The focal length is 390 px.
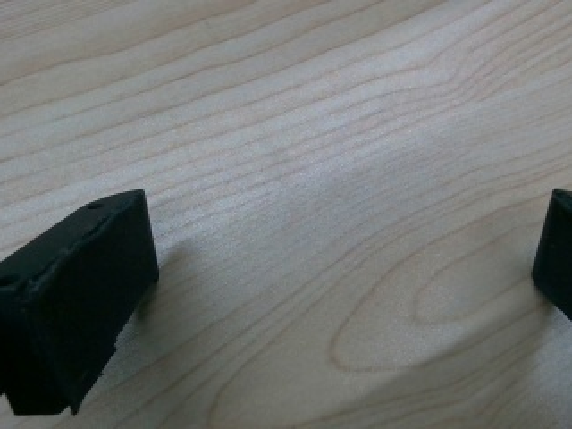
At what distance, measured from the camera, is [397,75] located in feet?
0.381

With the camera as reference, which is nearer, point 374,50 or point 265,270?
point 265,270

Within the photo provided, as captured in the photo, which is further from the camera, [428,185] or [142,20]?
[142,20]

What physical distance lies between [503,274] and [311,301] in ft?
0.156

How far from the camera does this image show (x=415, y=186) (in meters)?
0.101

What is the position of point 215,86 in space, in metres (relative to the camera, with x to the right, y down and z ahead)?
(-0.021, -0.038, 0.118)

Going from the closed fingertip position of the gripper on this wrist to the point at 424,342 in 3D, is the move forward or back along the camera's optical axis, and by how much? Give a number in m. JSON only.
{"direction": "back", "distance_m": 0.024}

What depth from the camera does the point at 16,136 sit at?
116mm

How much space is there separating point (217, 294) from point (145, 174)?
0.129 feet

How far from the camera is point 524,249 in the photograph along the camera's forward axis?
0.304ft

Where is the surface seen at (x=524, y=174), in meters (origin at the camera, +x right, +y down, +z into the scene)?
(0.065, -0.011, 0.101)

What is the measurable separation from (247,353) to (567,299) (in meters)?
0.068

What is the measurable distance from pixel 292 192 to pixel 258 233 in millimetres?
14

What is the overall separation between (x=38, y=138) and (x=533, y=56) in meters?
0.151

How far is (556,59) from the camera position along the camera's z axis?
0.378 feet

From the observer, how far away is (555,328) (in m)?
0.085

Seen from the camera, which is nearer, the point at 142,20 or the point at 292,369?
the point at 292,369

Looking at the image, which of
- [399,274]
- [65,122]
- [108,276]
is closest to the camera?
[108,276]

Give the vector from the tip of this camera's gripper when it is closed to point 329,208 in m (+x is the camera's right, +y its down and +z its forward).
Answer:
(-0.008, -0.004, -0.010)

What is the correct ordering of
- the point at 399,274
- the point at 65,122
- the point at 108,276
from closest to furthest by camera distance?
the point at 108,276
the point at 399,274
the point at 65,122

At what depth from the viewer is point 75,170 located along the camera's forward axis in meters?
0.110

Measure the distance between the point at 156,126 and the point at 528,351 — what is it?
0.112 metres

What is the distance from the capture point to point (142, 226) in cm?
8.1

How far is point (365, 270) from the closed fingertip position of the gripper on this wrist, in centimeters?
2.0

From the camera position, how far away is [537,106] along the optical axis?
10.9 cm

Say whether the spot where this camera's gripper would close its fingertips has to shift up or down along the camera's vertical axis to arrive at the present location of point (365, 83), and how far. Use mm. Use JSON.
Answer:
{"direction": "up", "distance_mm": 42}

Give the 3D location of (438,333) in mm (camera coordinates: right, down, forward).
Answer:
(35, 28, 87)
